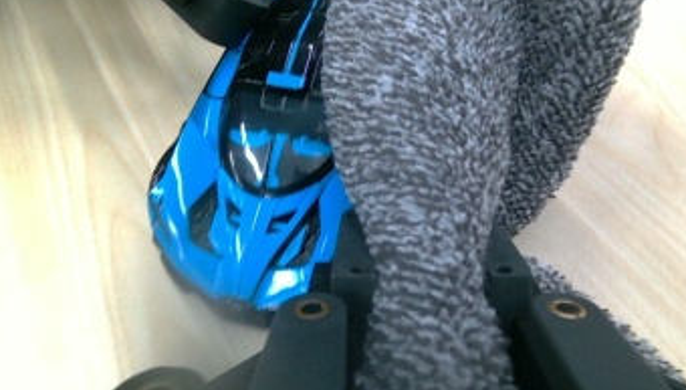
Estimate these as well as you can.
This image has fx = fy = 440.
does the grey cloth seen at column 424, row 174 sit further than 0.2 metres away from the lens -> nope
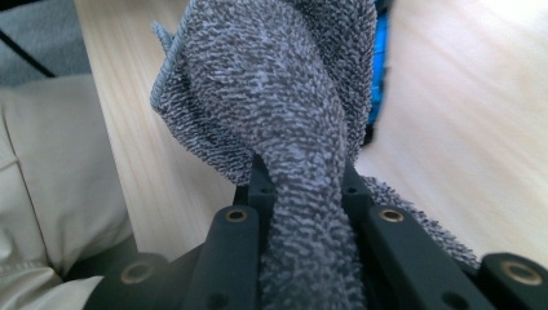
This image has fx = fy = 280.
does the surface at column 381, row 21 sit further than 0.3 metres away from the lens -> nope
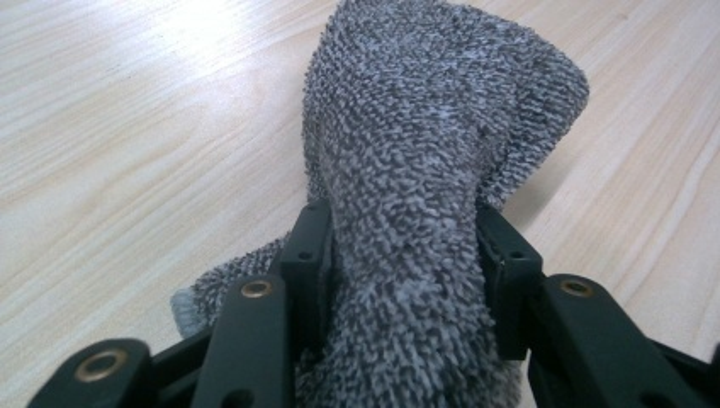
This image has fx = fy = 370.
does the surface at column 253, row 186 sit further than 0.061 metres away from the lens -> yep
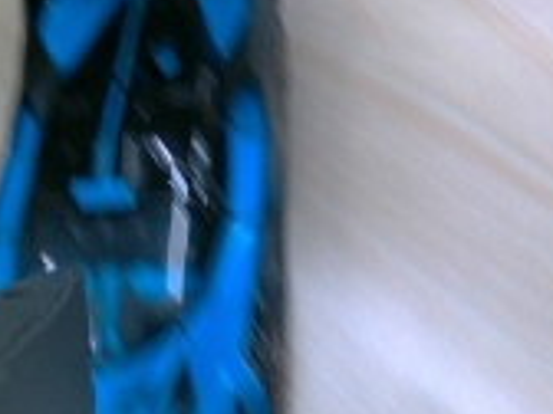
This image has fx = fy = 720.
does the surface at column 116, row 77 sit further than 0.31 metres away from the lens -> nope
